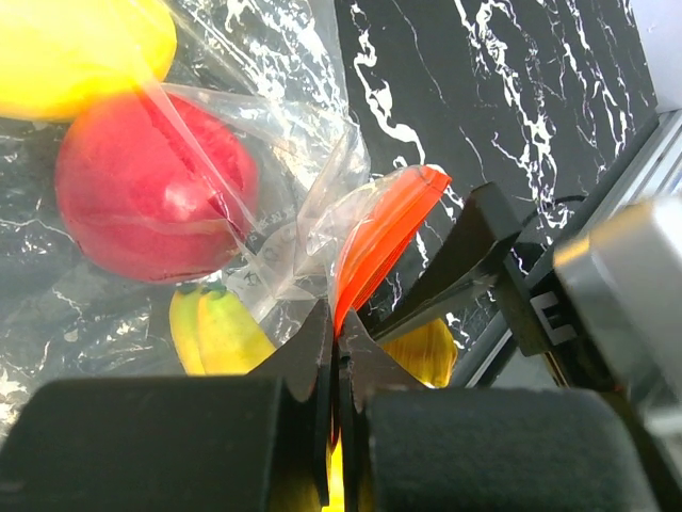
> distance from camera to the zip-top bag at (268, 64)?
24.0 cm
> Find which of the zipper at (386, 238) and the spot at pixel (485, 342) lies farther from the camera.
the spot at pixel (485, 342)
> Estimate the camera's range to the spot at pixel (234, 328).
19.2 cm
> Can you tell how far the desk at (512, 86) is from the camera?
36.1 cm
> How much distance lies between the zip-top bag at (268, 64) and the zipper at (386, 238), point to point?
15.4 cm
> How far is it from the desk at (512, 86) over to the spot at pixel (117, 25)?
31.5 cm
